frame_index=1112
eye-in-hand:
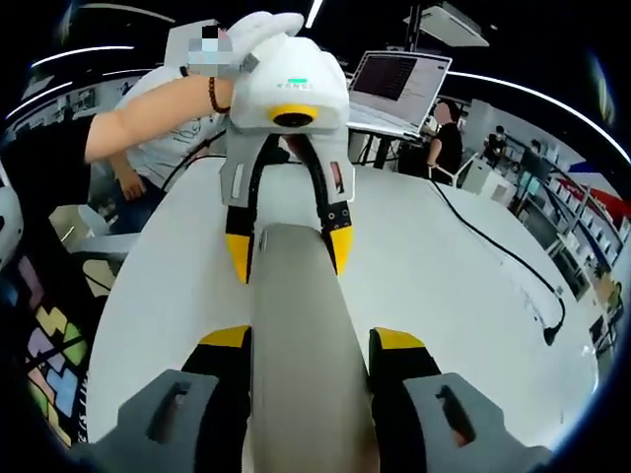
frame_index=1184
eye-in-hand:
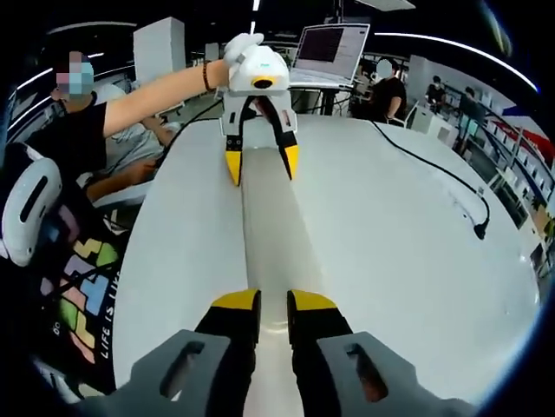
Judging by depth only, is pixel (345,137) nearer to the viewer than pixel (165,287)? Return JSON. {"result": false}
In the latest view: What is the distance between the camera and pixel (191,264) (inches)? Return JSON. {"result_in": 6.5}
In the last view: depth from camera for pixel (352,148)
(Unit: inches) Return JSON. {"result_in": 14.3}
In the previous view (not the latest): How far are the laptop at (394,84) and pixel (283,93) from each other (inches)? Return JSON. {"result_in": 21.4}
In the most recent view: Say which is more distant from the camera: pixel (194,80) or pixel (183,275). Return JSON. {"result": "pixel (194,80)"}
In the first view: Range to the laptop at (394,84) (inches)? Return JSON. {"result_in": 16.7}
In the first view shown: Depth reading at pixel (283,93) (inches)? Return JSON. {"result_in": 3.3}
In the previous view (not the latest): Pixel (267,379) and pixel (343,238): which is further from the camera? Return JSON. {"result": "pixel (343,238)"}
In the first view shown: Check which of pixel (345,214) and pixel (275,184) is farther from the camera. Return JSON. {"result": "pixel (275,184)"}
